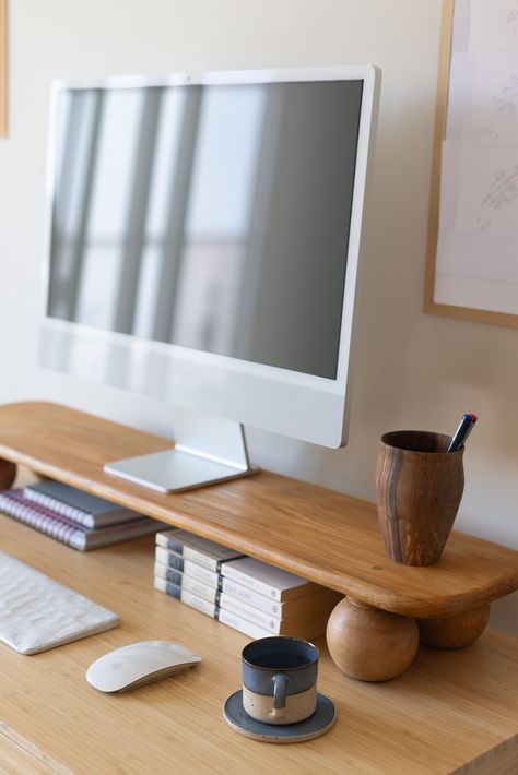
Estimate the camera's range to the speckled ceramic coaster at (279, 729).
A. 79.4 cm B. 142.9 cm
B. 142.9 cm

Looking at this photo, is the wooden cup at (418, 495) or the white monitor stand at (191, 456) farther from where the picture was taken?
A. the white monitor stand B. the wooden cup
A. the white monitor stand

